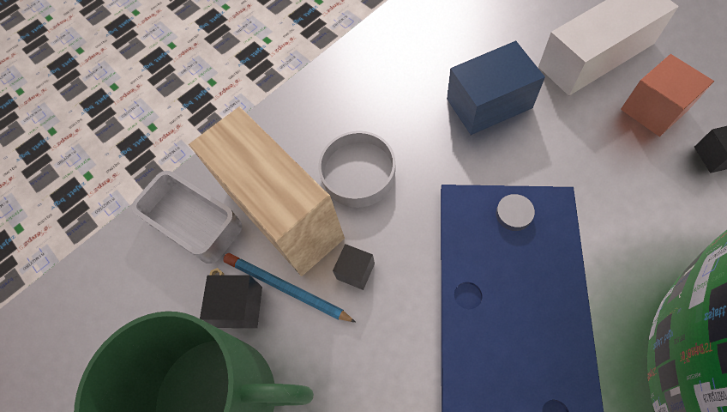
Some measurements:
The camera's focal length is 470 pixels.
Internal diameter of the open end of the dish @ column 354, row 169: 59mm
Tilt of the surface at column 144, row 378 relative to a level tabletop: 89 deg
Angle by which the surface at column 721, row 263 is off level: 88 deg
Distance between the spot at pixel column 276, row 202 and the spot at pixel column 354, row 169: 108mm
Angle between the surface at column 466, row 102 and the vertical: 0 deg
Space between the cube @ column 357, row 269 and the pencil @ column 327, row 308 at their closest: 19mm
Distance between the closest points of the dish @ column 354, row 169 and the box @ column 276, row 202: 16mm
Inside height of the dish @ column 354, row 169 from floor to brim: 14mm
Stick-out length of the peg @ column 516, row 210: 8mm
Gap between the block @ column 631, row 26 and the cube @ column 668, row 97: 30mm
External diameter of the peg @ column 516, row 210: 27mm
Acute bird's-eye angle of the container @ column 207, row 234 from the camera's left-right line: 33 deg
